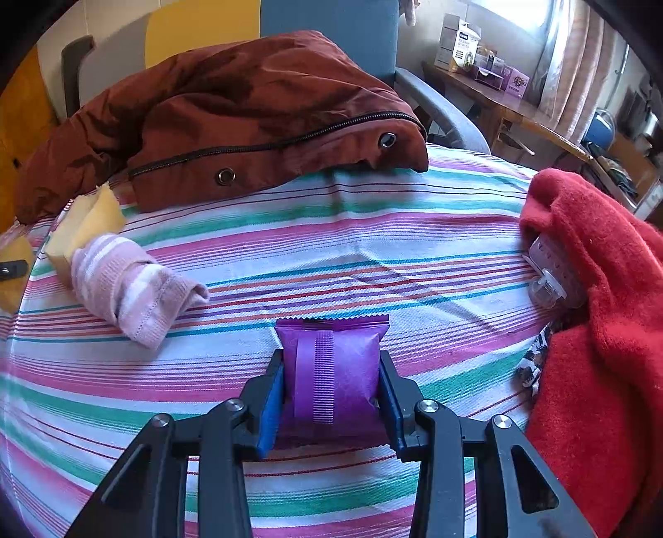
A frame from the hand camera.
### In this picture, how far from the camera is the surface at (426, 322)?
13.7 cm

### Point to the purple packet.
(331, 380)

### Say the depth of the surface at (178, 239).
16.1 cm

